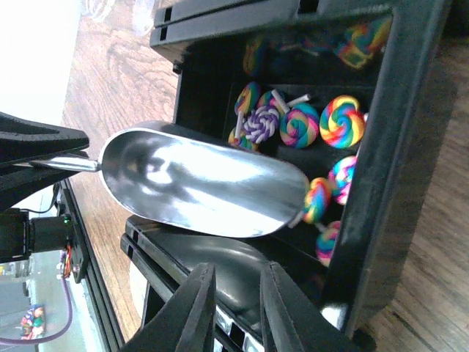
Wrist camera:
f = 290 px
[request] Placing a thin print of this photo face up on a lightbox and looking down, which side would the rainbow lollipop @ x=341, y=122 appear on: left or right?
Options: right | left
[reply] right
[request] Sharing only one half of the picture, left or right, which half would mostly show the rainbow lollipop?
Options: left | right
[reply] right
